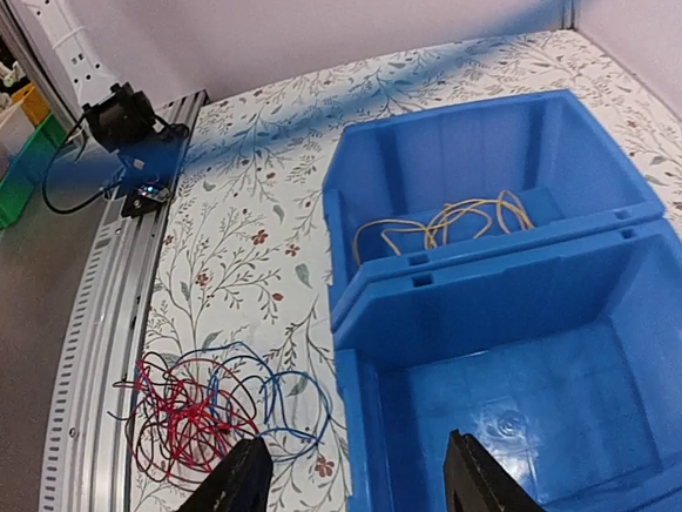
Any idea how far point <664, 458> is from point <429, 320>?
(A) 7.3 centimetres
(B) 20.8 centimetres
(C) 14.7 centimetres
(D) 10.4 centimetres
B
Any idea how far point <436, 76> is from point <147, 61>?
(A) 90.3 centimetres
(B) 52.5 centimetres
B
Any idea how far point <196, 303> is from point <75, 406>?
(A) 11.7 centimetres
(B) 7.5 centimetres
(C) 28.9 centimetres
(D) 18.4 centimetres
D
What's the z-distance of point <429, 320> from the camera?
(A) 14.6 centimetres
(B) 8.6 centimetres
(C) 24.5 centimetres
C
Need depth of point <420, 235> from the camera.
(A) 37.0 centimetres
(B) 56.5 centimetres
A
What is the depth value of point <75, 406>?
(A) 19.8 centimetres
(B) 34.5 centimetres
B
